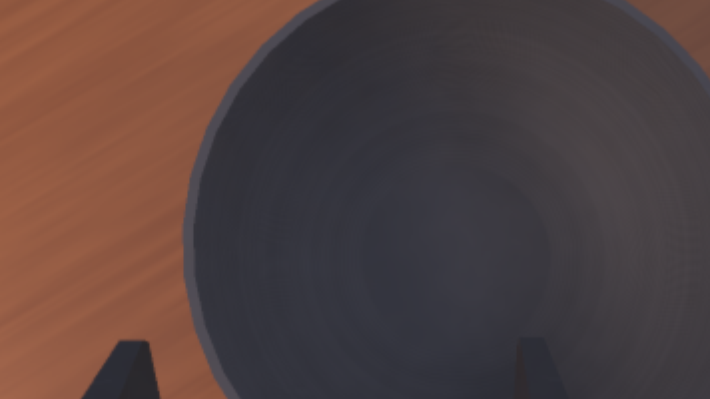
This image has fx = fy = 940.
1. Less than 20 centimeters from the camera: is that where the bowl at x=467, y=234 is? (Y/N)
N
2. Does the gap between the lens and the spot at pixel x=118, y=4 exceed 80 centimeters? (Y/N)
N
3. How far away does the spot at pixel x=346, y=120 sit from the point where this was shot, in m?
0.316 meters
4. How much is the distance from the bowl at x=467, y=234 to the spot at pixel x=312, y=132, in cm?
6.5 centimeters
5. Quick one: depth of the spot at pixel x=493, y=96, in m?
0.320 meters
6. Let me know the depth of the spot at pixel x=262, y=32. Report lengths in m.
0.340 meters
